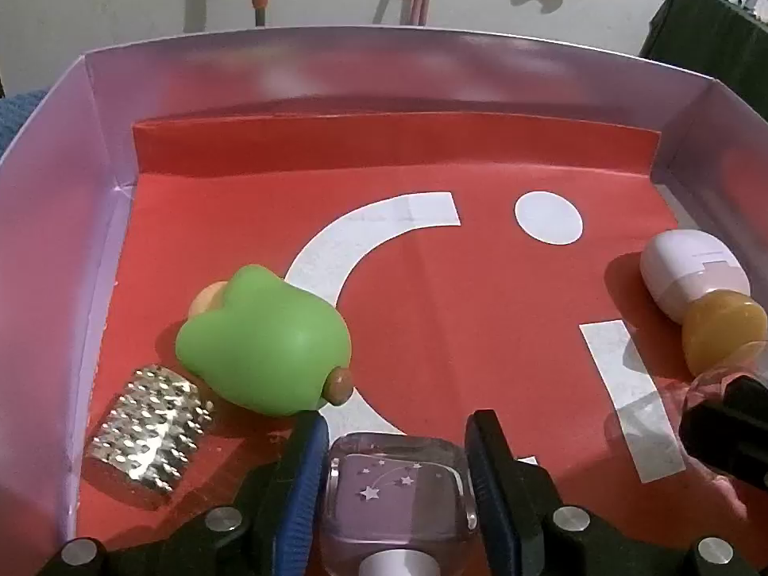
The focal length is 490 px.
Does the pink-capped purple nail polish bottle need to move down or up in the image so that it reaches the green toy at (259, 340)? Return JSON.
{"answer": "up"}
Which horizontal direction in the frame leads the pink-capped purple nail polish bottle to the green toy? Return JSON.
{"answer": "left"}
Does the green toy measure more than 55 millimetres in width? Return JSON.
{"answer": false}
